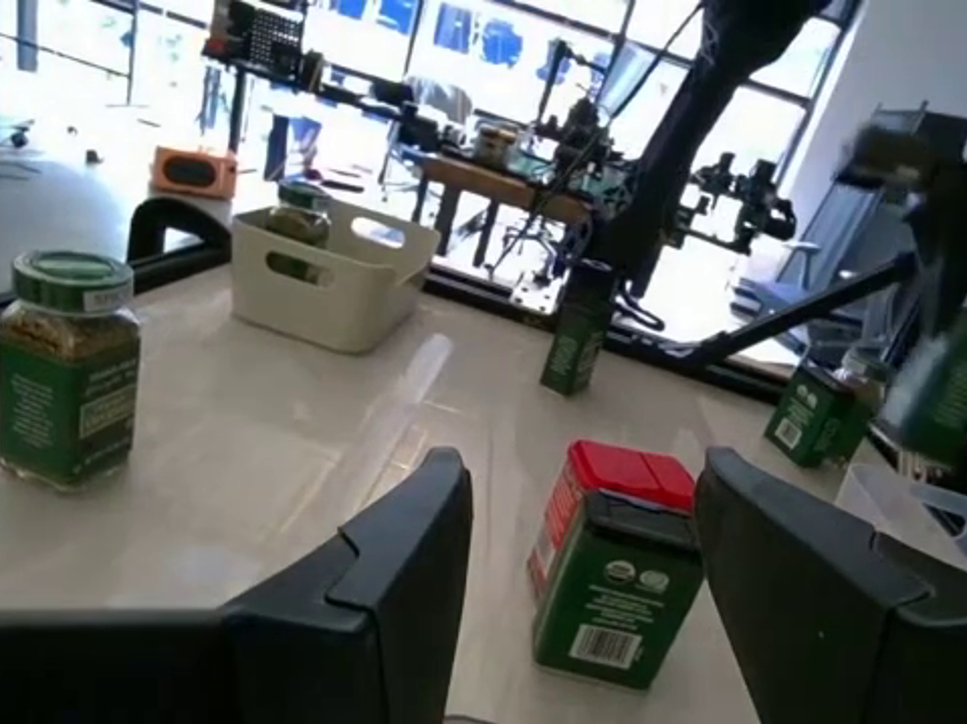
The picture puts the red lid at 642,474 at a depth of 32.7 cm.
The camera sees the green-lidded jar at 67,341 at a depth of 31.9 cm.
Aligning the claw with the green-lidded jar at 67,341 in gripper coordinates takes 23.5 cm left and 4.0 cm down.
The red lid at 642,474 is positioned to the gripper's right.
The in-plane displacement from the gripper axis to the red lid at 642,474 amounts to 5.0 cm right and 10.5 cm down.
